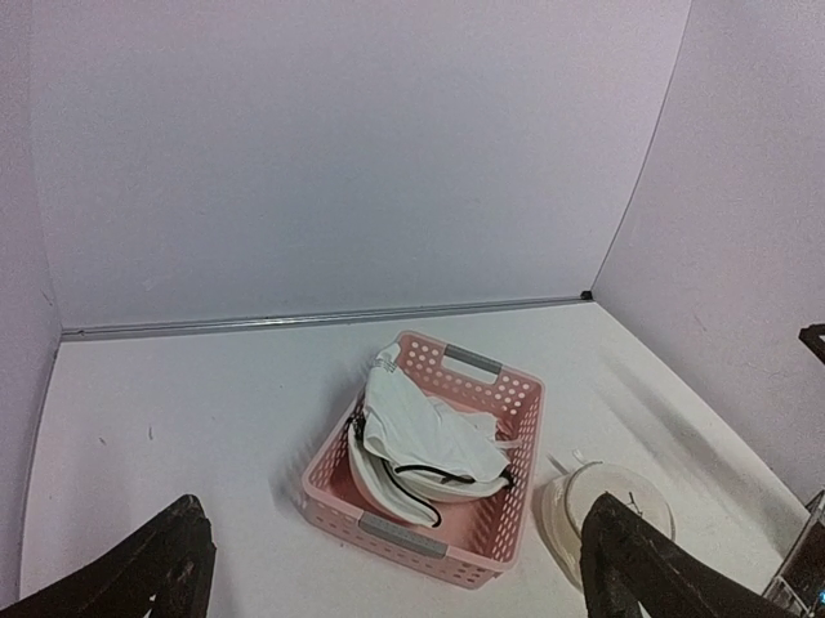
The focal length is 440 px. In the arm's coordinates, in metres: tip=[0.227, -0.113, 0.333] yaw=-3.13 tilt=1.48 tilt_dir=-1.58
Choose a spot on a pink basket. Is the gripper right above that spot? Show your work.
Pink basket: at (480, 541)
Spot straight below the gripper: below the image
Error right in the image: about 0.158 m
Error up in the image: about 0.183 m
Image right, in the arm's axes = (cos(yaw), sin(yaw)) = (cos(-3.13), sin(-3.13)) = (-1.000, -0.012)
Image up, in the arm's axes = (-sin(yaw), cos(yaw)) = (0.012, -1.000)
Move = error right * image right + error up * image up = 0.158 * (-1.000, -0.012) + 0.183 * (0.012, -1.000) = (-0.156, -0.185) m
New position = tip + move = (0.227, -0.113) + (-0.156, -0.185) = (0.071, -0.298) m
Distance to move = sqrt((-0.156)^2 + (-0.185)^2) = 0.242 m
Lined up (within 0.02 m)? 0.242 >= 0.02, so no
